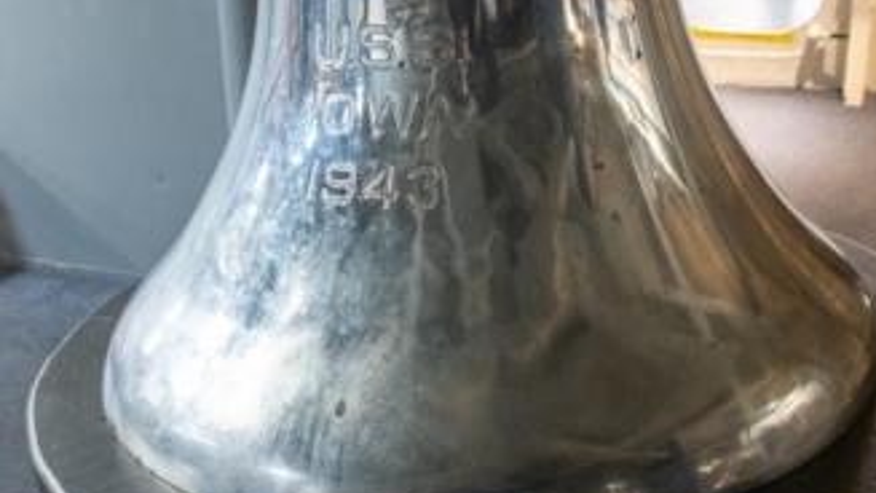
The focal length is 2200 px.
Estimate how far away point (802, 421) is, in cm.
182.6
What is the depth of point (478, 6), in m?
1.813
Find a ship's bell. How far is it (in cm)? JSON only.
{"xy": [475, 172], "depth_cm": 178.7}
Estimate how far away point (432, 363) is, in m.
1.746
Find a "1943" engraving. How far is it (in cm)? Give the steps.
Location: (376, 186)
Endpoints: (309, 183), (443, 186)
Span in pixels = √((443 - 309)² + (186 - 183)²) = 134 px
Physical span ≈ 11.0 cm
Distance from the camera = focal length × physical span / span in pixels = 2200 × 11.0 / 134 = 180.6 cm
